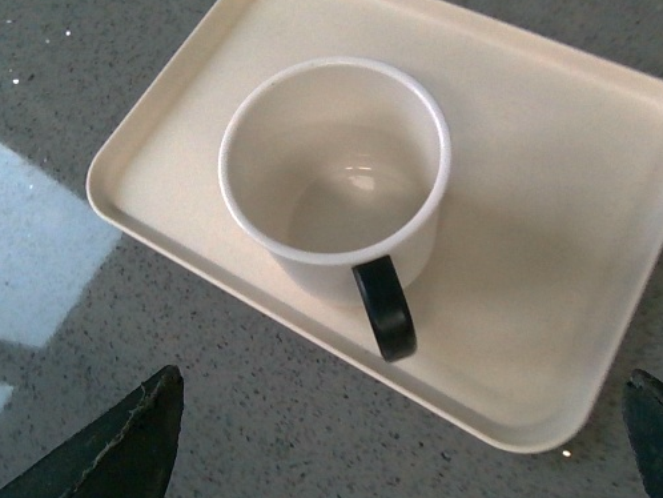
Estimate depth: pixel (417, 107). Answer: ~21.4 centimeters.
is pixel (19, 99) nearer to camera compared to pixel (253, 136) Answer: No.
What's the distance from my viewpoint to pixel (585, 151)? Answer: ~26.3 centimeters.
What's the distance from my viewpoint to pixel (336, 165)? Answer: ~27.6 centimeters.
